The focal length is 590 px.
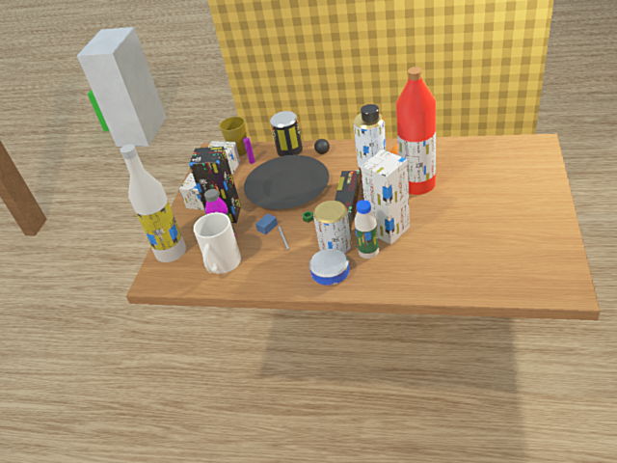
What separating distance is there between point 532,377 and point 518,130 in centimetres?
79.6

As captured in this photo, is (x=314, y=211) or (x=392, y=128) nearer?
(x=314, y=211)

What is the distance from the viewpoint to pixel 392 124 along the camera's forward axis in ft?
6.65

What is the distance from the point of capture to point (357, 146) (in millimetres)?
1316

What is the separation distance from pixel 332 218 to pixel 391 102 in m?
0.84

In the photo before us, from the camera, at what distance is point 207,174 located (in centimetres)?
136.9

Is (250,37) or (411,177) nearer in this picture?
(411,177)

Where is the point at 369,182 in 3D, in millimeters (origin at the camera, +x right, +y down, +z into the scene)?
(130, -103, 1257)

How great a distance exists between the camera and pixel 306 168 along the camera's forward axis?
1.58 meters

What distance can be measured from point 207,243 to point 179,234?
0.14 meters

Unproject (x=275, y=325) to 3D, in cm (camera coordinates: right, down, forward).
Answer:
(-11.4, 32.3, 203.6)

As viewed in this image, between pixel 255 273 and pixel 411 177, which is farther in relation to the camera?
pixel 411 177

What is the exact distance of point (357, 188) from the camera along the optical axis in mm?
1461

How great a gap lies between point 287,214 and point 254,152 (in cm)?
30.4

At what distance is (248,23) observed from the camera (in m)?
1.86

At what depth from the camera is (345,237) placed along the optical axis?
1305mm

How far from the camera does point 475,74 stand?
6.079 ft
